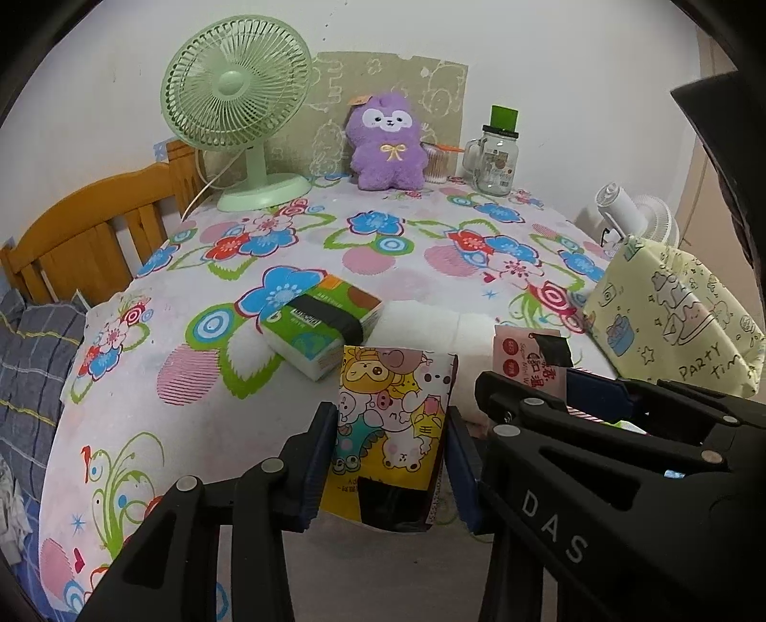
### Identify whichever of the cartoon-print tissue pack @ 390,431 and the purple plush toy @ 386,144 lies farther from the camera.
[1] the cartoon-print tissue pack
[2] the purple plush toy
2

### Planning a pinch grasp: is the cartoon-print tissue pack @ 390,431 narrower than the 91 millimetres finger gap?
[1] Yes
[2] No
1

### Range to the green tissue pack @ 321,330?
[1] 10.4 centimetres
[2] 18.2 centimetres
2

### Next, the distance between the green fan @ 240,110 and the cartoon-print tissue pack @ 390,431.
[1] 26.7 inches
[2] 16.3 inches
2

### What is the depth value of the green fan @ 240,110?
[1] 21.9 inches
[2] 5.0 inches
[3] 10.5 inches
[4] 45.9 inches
3

